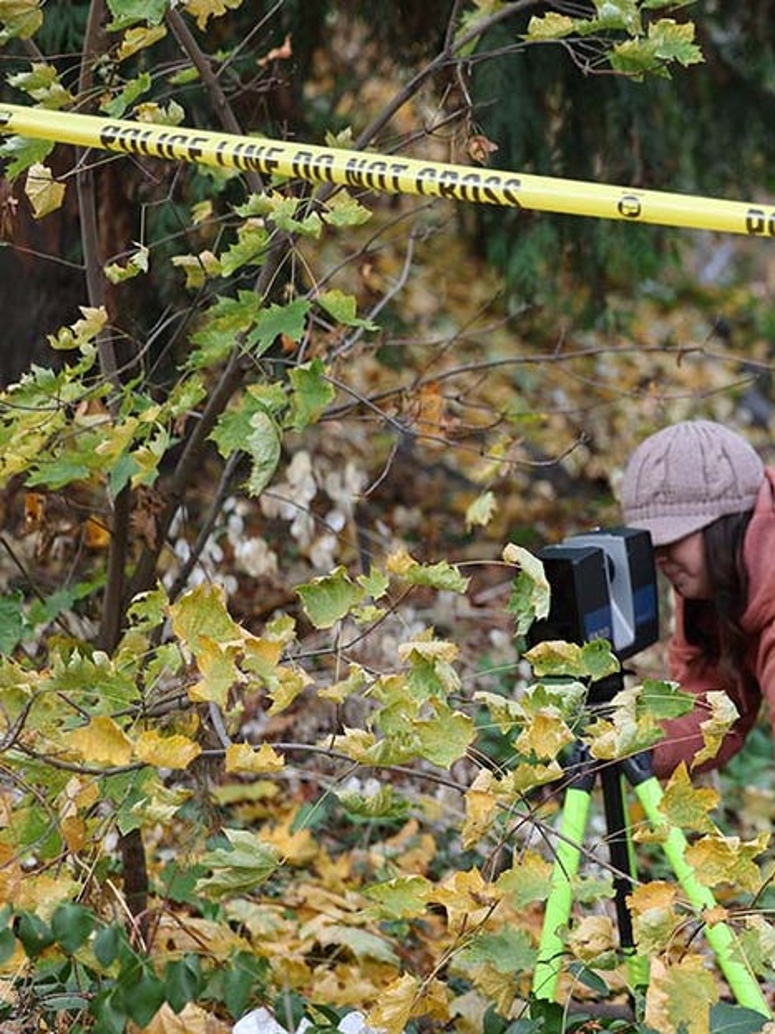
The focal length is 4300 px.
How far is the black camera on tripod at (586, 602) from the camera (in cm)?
665.2
